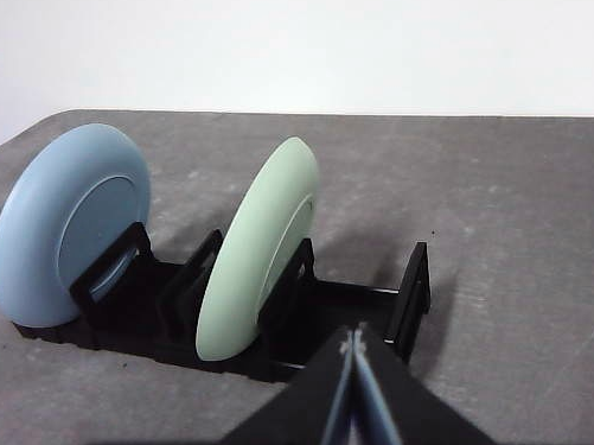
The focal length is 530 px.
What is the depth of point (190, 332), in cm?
46.1
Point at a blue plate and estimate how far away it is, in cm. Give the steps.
Location: (82, 190)
Edge pixels: (1, 311), (127, 137)
Size in pixels = √((127 − 1)² + (311 − 137)²) = 215 px
Physical size ≈ 18.4 cm
Distance = focal length × physical size / size in pixels = 530 × 18.4 / 215 = 45.4 cm
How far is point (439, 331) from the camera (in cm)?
48.3
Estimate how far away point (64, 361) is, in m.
0.51
